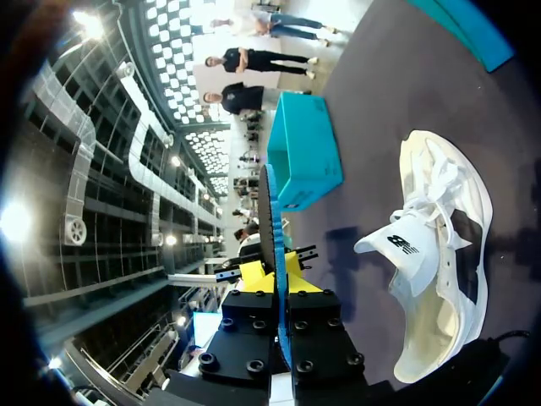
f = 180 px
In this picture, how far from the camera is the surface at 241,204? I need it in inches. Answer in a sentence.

In this image, the depth of the surface at 241,204 is roughly 275.4 in.

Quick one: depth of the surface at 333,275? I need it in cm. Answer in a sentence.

From where the picture was taken, the surface at 333,275 is about 48.4 cm away.

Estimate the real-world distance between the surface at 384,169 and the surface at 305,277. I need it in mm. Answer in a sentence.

The straight-line distance between the surface at 384,169 and the surface at 305,277 is 598 mm.

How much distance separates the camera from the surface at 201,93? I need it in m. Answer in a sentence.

In camera coordinates, the surface at 201,93 has a depth of 4.584 m.

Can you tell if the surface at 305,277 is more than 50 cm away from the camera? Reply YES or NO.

YES

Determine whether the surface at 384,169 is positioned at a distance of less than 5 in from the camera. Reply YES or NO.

NO

